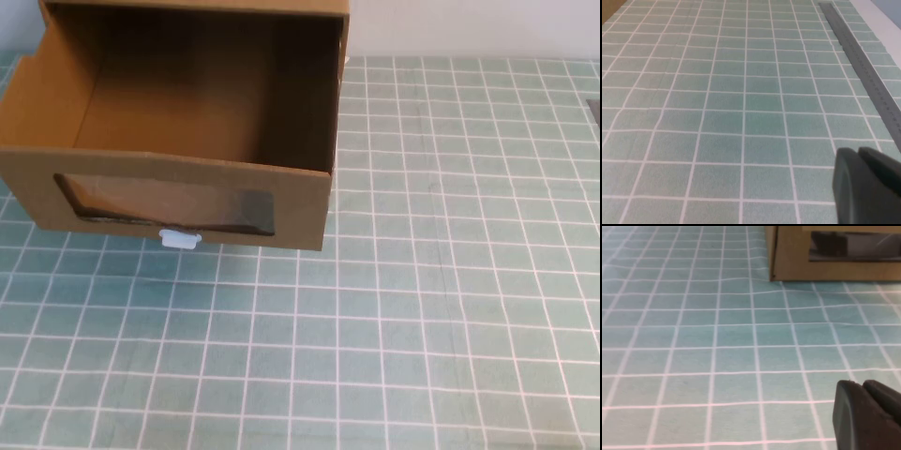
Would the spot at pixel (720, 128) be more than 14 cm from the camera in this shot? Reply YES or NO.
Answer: YES
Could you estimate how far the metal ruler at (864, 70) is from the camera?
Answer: 42.5 cm.
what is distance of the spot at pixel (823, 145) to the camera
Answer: 30.6 cm.
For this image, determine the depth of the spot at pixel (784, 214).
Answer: Maybe 24.3 cm.
